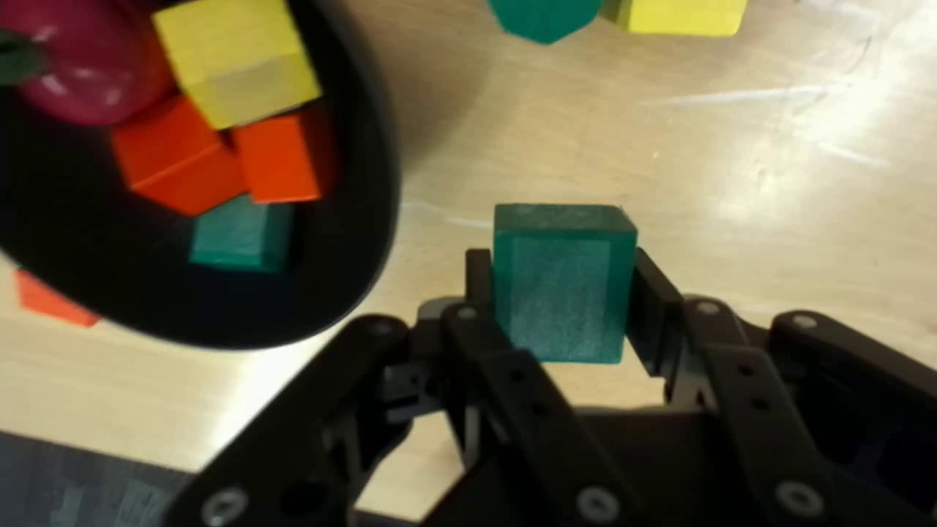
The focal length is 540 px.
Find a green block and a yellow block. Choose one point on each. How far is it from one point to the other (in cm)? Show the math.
Green block: pixel (561, 307), depth ≈ 14.7 cm
Yellow block: pixel (241, 62), depth ≈ 17.7 cm
Gap in the image plane ≈ 12.8 cm
Depth gap = 17.7 - 14.7 = 3.0 cm
Distance = sqrt(gap in the image plane^2 + depth gap^2) = sqrt(12.8^2 + 3.0^2) = 13.1 cm
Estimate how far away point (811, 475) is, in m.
0.07
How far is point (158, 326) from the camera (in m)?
0.22
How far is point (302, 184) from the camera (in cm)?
20.8
